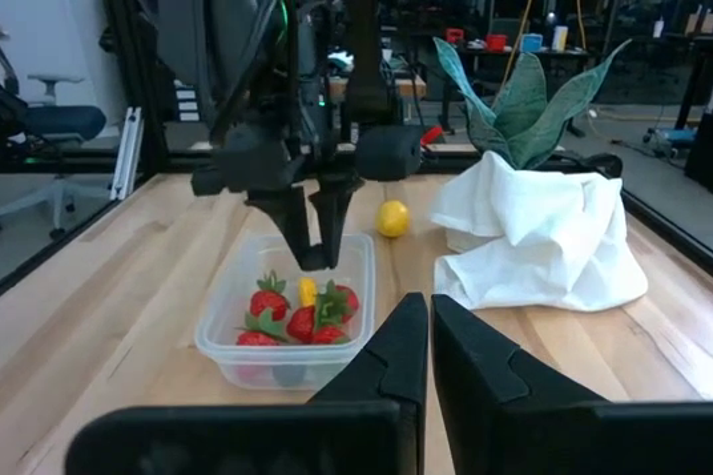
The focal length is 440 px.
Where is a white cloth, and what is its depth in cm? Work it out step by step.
Location: (536, 221)
Endpoints: (447, 229), (625, 233)
Span in the image = sqrt((625 - 447)^2 + (233 - 229)^2) = 178 px
Physical span ≈ 17.8 cm
Depth = focal length * physical span / span in the image = 440 * 17.8 / 178 = 44.0 cm
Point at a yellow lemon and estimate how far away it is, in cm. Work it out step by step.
Location: (394, 217)
Endpoints: (393, 201), (393, 237)
Span in the image = 237 - 201 = 36 px
Physical span ≈ 4.3 cm
Depth = focal length * physical span / span in the image = 440 * 4.3 / 36 = 52.6 cm
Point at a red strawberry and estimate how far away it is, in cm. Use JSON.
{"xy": [299, 326], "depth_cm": 32.6}
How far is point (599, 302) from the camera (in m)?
0.40
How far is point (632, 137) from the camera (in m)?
4.00
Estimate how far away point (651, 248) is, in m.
0.51
